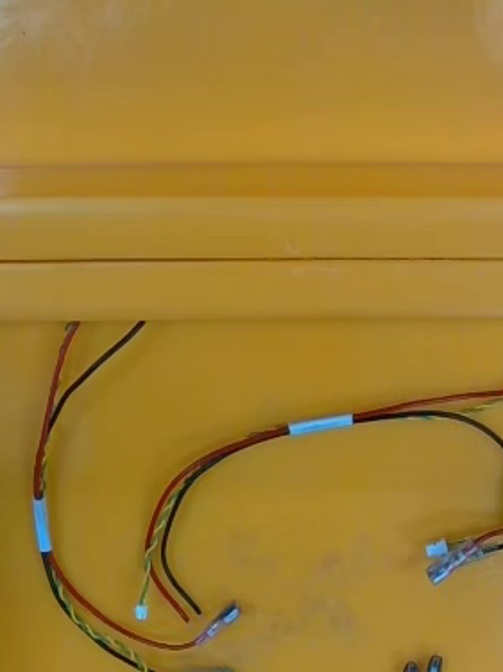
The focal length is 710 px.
Input: Compute the depth of the surface at (262, 617) in camera coordinates. [centimeters]
Output: 28.5
Input: What is the depth value of the surface at (90, 583), in centimeters?
Output: 28.3
Input: What distance separates the surface at (274, 493) from the camera, in centimeters?
Output: 26.9
Input: From where the camera stands, is the surface at (126, 249) or the surface at (317, 90) closer?
Output: surface at (126, 249)
Input: What's the distance between the surface at (90, 583) and the surface at (308, 371), in centimeters?
Output: 12.6
Input: Let me know whether the surface at (308, 371) is farther from the camera than 20 cm.
Output: yes
Input: How far is the surface at (298, 192) located from the surface at (274, 493), in centimeters?
Output: 12.8
Input: How far does the camera sit from the surface at (298, 192), in centimeters?
Output: 18.6
